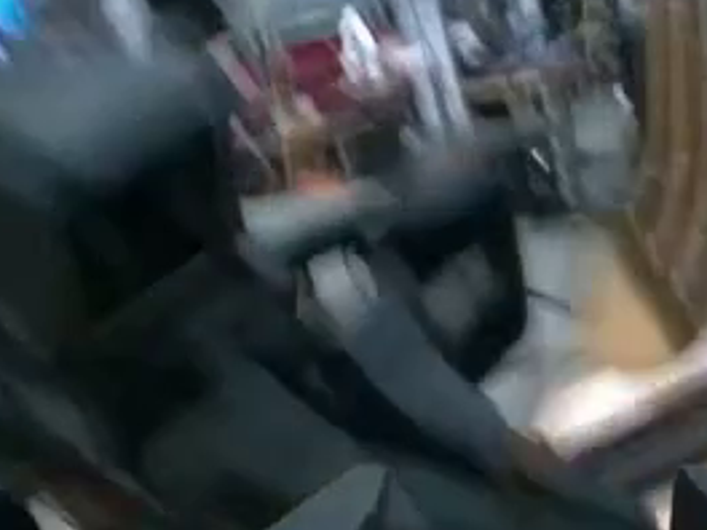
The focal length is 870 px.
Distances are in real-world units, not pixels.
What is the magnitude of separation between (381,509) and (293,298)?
0.327ft

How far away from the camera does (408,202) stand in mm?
214

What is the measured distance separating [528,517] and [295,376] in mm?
59

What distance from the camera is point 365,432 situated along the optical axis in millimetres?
166

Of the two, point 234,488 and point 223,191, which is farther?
point 223,191

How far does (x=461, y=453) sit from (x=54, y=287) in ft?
0.280

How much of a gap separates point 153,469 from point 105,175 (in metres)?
0.054

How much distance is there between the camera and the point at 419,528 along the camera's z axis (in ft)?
0.462

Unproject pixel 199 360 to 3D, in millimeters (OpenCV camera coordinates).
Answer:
(-30, 19, 175)

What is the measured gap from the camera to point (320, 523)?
0.281 ft

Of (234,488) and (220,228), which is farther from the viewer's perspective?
(220,228)

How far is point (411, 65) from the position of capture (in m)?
4.656

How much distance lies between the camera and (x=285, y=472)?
0.155m

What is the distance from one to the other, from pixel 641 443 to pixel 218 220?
44.0 centimetres

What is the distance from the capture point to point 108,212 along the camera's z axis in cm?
16.7

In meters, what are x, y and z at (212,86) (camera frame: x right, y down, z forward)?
(-0.026, -0.034, 0.177)

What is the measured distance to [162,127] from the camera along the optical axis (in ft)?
0.552

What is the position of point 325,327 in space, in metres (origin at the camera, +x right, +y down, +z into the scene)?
(-0.005, 0.013, 0.173)

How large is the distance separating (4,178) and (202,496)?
0.226ft

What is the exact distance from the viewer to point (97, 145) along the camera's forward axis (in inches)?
6.27
